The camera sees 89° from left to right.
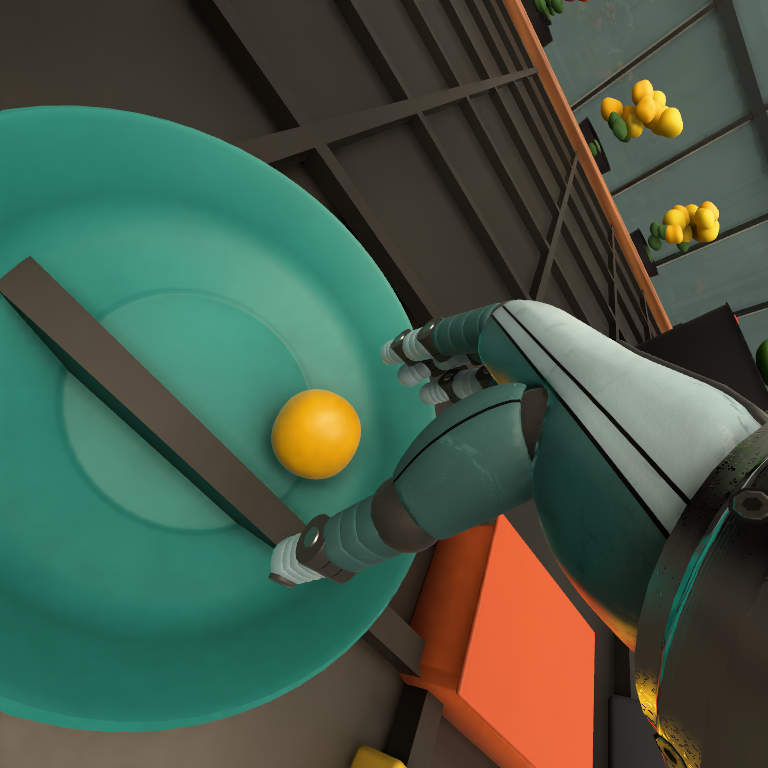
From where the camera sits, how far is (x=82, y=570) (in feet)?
0.421

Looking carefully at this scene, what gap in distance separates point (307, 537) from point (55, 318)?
12.2 centimetres

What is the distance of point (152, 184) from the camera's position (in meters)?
0.169

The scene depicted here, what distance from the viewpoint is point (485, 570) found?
0.751 ft

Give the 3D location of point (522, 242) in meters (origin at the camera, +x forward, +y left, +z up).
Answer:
(0.644, -0.228, 0.233)

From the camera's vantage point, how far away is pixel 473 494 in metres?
0.080

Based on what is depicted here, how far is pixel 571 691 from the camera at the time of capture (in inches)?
9.98

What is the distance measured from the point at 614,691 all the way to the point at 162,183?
56.3cm

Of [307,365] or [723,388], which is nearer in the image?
[723,388]

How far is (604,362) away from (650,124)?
2214 millimetres

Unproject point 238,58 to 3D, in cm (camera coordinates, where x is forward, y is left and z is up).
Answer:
(26.7, 9.9, 22.2)

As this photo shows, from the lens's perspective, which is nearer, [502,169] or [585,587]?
[585,587]

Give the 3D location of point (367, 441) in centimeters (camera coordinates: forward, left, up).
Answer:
(23.2, 1.0, -3.4)

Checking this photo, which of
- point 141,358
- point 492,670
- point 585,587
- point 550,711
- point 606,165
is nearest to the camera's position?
point 585,587

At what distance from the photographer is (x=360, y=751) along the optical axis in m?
0.190

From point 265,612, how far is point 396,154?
1.404ft

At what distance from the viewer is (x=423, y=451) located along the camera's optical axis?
0.086 m

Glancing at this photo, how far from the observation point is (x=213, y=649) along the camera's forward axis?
13.2cm

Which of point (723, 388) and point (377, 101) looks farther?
point (377, 101)

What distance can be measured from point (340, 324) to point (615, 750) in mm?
452

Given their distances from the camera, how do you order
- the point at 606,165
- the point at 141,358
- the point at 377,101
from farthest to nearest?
the point at 606,165 > the point at 377,101 > the point at 141,358

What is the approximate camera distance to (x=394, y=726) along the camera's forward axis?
20.7 cm

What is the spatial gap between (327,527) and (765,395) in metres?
0.842
